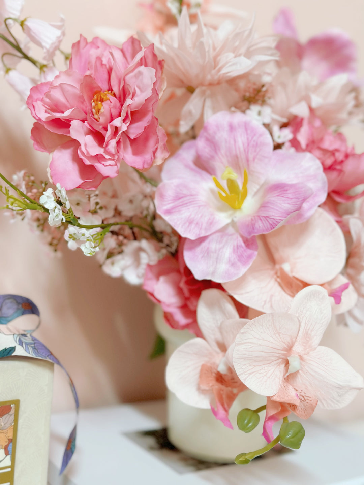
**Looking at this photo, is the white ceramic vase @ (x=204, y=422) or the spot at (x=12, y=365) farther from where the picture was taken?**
the white ceramic vase @ (x=204, y=422)

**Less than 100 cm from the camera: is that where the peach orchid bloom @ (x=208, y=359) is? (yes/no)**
yes

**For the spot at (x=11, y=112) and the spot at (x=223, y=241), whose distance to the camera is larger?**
the spot at (x=11, y=112)

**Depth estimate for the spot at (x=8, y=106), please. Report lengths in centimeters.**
approx. 57.9 cm

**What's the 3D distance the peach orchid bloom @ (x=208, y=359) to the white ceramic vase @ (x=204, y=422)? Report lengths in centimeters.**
approx. 6.8 cm

